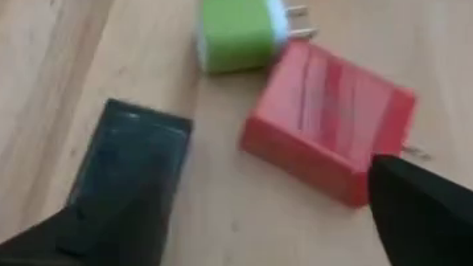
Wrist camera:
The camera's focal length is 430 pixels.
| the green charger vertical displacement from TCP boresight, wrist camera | up by 2.0 cm |
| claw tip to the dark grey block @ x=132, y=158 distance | 6.0 cm |
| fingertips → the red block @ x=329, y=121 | 5.3 cm |
